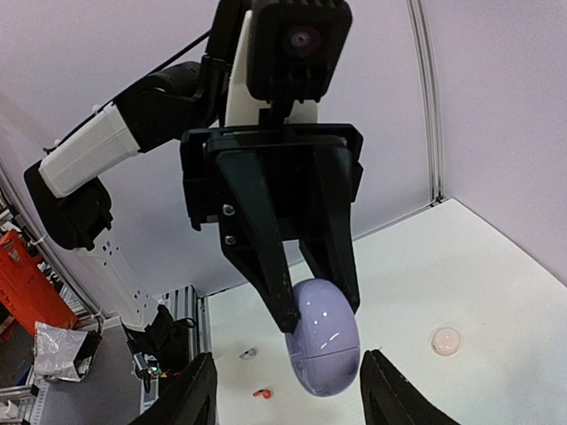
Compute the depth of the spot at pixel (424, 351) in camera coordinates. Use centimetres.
The spot at pixel (424, 351) sits about 43.6 centimetres away.
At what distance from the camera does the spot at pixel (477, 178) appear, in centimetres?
Looks like 62.4 centimetres.
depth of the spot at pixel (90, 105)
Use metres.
Somewhere near 0.505 metres.
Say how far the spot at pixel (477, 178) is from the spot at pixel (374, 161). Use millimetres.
I'd say 264 millimetres.
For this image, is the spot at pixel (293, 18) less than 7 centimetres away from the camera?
No
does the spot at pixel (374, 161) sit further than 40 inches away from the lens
No
